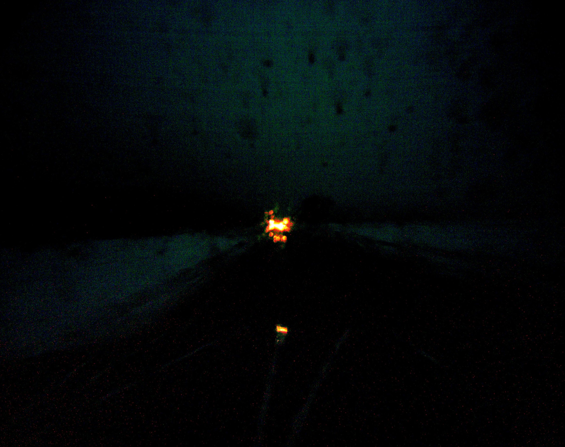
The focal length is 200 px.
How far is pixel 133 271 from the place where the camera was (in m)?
9.55

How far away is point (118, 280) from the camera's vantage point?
26.1ft

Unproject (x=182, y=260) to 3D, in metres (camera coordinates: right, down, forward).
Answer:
(-6.52, 2.20, 12.74)

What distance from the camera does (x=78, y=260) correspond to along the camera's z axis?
45.1 feet

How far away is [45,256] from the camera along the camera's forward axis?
1805 cm

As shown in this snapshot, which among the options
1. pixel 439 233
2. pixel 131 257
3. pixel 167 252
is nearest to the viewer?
pixel 131 257

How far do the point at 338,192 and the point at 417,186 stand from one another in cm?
1182

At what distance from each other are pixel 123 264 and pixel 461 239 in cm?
2267

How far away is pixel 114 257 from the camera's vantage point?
14707mm

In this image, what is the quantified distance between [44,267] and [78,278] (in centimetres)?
606

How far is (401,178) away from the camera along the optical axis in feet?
23.9

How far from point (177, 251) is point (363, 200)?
55.1 feet

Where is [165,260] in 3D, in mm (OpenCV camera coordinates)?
(-7396, 2182, 12396)

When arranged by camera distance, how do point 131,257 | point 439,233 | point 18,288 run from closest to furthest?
point 18,288
point 131,257
point 439,233

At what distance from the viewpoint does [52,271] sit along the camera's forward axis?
32.4 ft

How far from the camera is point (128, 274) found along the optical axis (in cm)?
896

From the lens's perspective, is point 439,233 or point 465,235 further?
point 439,233

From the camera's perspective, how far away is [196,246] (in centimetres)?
2026

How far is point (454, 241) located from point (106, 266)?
21.7 m

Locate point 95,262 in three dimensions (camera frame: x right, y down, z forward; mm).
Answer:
(-11737, 2275, 12378)

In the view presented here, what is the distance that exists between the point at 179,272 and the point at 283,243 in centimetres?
949

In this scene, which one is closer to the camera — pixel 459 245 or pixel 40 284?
pixel 40 284

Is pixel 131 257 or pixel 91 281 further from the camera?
pixel 131 257
